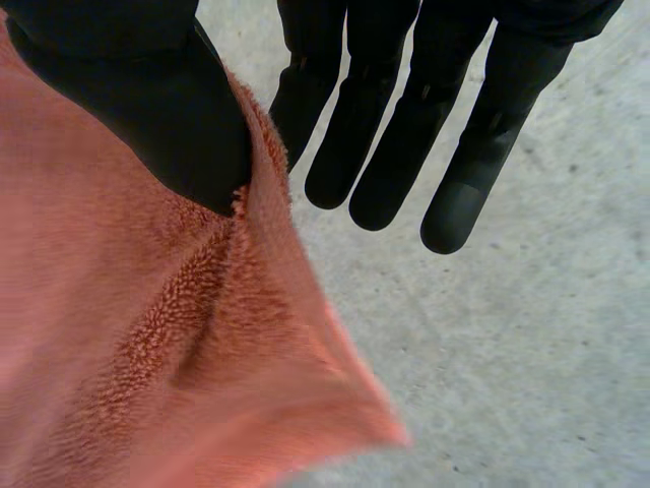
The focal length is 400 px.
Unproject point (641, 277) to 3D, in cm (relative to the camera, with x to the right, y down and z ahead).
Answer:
(43.7, 5.0, 54.2)

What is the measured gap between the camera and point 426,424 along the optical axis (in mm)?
606

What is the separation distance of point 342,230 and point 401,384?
257 millimetres

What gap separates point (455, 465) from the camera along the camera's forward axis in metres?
0.595

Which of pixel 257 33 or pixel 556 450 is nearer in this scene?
pixel 556 450

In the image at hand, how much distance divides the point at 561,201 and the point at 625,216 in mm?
83

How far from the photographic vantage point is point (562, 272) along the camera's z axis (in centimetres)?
56.5

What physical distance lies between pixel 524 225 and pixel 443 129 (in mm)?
185

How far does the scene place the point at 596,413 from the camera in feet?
1.809

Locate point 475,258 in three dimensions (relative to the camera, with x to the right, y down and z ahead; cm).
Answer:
(22.9, 2.7, 59.4)

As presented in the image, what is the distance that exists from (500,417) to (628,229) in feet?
1.050

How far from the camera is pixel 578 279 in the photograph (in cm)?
56.0

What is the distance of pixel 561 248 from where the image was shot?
566 millimetres

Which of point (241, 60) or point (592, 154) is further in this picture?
point (241, 60)

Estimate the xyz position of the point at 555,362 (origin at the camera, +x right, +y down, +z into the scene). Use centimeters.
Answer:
(33.3, 17.3, 56.5)

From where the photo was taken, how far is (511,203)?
1.913ft

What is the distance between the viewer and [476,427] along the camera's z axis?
58.8 centimetres

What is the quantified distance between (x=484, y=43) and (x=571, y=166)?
223 millimetres

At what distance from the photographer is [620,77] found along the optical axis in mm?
552

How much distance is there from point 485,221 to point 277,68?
420mm

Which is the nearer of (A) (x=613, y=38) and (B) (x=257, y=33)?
(A) (x=613, y=38)
